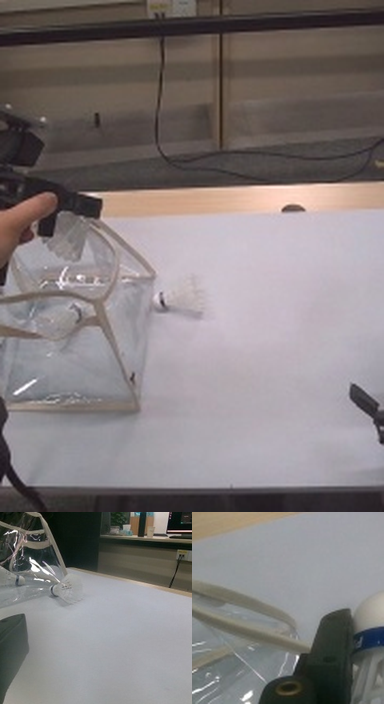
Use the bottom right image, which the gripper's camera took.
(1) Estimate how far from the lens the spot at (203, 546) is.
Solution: approximately 42.5 centimeters
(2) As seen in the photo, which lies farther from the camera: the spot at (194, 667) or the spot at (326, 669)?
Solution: the spot at (194, 667)
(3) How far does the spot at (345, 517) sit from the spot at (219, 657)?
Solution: approximately 25.9 centimeters
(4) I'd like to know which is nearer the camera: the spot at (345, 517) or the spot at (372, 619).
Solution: the spot at (372, 619)
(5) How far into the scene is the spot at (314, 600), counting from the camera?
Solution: approximately 40.4 centimeters
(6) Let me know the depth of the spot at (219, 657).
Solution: approximately 36.7 centimeters
